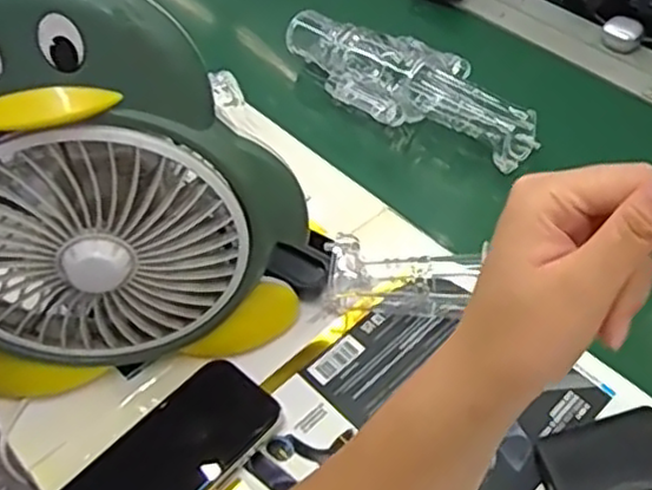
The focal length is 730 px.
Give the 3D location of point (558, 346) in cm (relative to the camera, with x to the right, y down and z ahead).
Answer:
(8.5, 3.7, 26.0)

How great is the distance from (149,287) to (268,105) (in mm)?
338

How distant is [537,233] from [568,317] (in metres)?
0.032

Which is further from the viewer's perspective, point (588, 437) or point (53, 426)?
point (53, 426)

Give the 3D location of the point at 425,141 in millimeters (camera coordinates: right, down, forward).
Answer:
(106, -110, 761)

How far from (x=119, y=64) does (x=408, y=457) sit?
27.0 cm

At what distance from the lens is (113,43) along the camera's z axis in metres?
0.419

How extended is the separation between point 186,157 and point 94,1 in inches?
4.06

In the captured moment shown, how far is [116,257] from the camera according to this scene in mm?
484

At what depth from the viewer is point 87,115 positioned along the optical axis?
43.3 centimetres

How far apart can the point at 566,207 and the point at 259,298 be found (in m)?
0.338

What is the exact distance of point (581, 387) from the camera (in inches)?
20.57

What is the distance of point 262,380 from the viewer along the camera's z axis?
56.5cm

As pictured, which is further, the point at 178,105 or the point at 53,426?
the point at 53,426

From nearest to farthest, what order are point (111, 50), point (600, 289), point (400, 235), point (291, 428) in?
point (600, 289) < point (111, 50) < point (291, 428) < point (400, 235)

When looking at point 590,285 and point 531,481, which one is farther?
point 531,481

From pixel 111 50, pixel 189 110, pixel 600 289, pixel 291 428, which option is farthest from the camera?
pixel 291 428

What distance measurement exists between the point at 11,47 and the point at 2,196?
4.02 inches

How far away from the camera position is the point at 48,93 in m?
0.425

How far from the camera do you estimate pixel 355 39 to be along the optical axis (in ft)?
2.457

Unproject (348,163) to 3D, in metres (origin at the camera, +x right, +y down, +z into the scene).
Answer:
(0.027, -0.089, 0.793)

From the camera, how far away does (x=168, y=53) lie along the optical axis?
435 millimetres

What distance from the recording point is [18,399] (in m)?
0.577
